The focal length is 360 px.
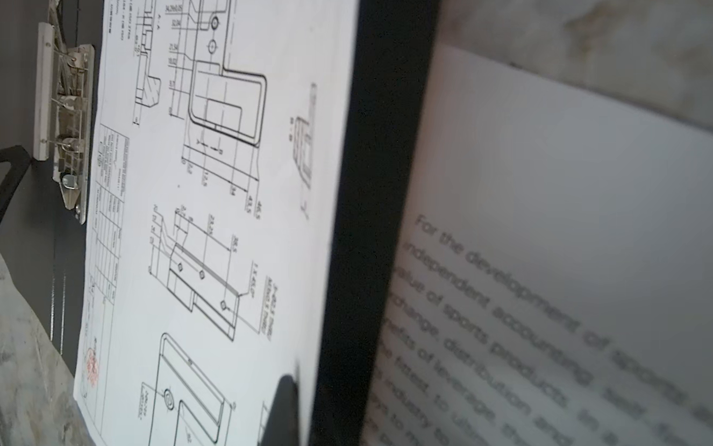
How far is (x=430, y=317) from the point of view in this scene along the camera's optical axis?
0.295 ft

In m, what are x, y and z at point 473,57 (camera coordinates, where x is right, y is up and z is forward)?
(0.024, 0.033, 0.078)

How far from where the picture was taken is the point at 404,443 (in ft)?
0.32

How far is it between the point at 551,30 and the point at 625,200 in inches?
1.22

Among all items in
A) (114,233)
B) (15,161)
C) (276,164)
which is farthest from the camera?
(15,161)

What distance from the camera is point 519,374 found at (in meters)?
0.08

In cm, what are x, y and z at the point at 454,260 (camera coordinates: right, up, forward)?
(2.1, -0.7, 8.6)

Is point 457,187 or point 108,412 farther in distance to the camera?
point 108,412

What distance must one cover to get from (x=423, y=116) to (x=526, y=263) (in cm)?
3.5

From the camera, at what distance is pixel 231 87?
11.1 centimetres

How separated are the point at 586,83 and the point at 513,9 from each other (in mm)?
19

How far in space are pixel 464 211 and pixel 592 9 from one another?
40 millimetres

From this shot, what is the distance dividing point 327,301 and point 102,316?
0.522 feet

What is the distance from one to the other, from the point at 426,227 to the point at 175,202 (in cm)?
10.2

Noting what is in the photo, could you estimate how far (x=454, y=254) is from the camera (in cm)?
8.5

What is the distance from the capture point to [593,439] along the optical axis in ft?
0.25

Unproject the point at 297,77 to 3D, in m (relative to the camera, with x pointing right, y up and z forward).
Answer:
(-0.017, 0.038, 0.095)

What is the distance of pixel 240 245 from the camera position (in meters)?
0.12

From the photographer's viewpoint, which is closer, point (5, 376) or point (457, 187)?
point (457, 187)

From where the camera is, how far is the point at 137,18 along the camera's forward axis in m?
0.14

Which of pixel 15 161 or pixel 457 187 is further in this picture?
pixel 15 161

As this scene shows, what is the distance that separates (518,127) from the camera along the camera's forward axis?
76mm

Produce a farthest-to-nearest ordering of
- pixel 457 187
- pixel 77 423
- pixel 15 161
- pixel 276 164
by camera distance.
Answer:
pixel 15 161 > pixel 77 423 > pixel 276 164 > pixel 457 187
